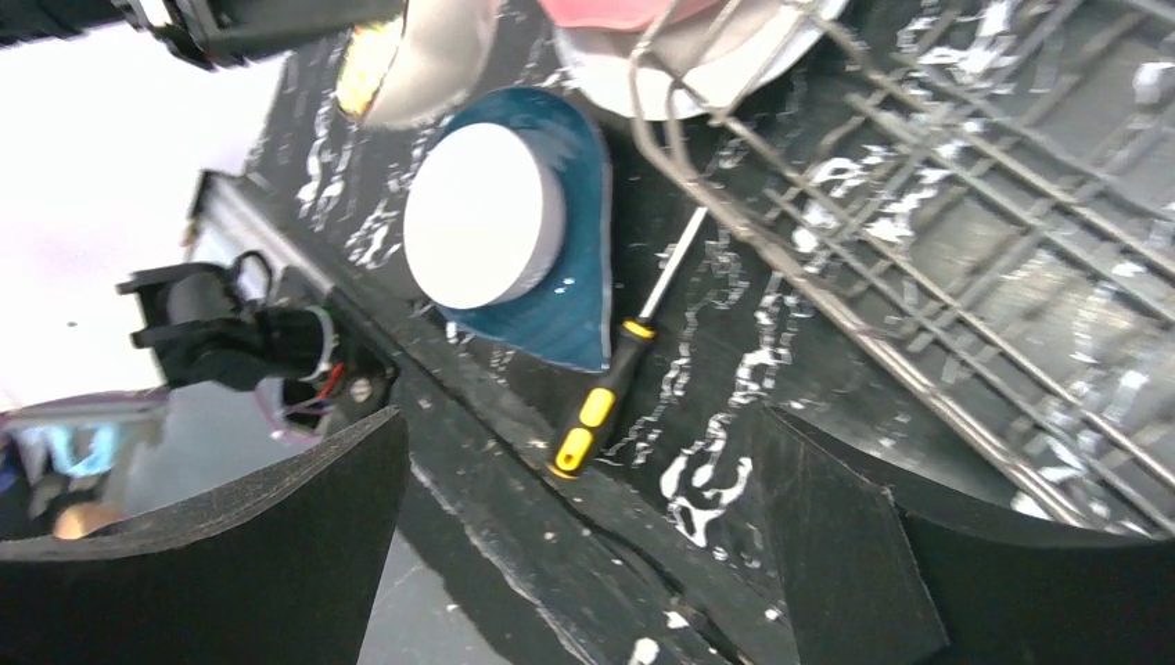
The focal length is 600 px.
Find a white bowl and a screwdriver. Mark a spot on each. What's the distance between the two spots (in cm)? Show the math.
White bowl: pixel (482, 208), depth ≈ 35.5 cm
Screwdriver: pixel (585, 435), depth ≈ 34.7 cm
Gap across the image ≈ 14.6 cm
Depth gap = 35.5 − 34.7 = 0.8 cm
Distance = √(gap across the image² + depth gap²) = √(14.6² + 0.8²) = 14.6 cm
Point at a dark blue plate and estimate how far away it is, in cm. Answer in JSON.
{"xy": [552, 324], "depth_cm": 37.2}
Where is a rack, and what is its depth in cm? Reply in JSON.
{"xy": [969, 225], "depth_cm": 26.5}
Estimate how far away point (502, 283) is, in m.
0.34
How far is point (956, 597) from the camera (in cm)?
6.7
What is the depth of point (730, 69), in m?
0.30
